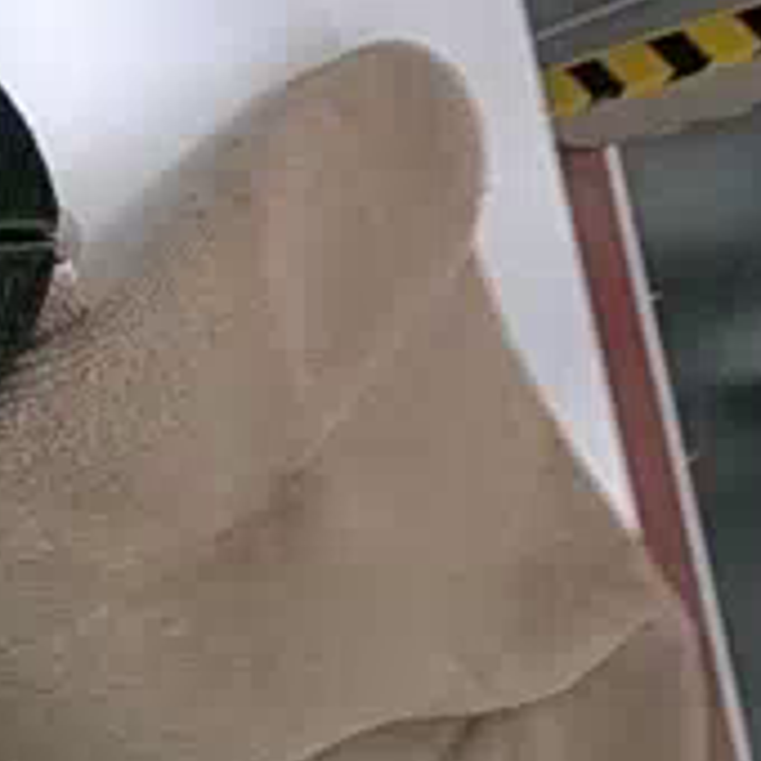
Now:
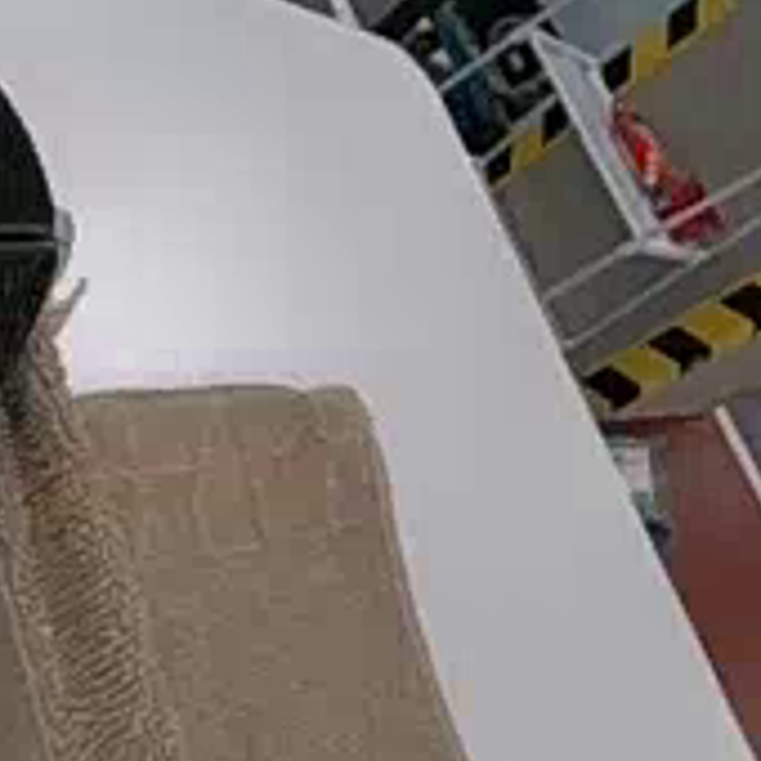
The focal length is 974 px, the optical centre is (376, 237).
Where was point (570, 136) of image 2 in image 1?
out of view
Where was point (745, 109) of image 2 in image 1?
out of view
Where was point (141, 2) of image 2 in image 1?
out of view
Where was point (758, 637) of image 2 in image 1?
hidden
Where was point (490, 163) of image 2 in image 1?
out of view
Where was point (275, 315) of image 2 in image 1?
out of view
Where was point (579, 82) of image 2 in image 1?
out of view
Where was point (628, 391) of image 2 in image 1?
hidden
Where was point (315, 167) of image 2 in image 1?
out of view
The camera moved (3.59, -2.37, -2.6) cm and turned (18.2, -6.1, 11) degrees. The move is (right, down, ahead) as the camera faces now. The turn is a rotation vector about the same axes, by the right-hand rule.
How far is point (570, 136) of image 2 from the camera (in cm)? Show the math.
In image 1: out of view, so can't triangulate
Estimated depth ≈ 234.4 cm
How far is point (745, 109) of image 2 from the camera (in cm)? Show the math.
In image 1: out of view, so can't triangulate
Estimated depth ≈ 208.1 cm
